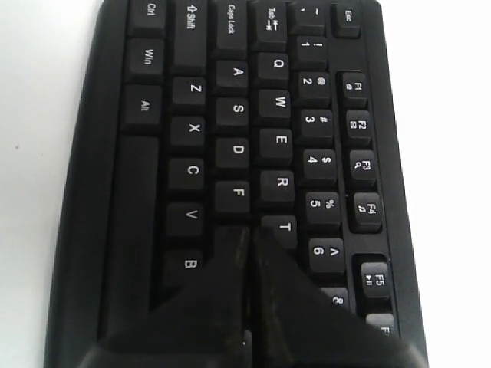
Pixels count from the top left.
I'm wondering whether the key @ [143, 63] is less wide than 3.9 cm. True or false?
true
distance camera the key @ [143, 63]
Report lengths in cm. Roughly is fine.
17 cm
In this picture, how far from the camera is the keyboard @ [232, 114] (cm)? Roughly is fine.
17 cm
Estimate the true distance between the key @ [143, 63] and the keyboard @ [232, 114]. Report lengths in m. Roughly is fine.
0.05 m
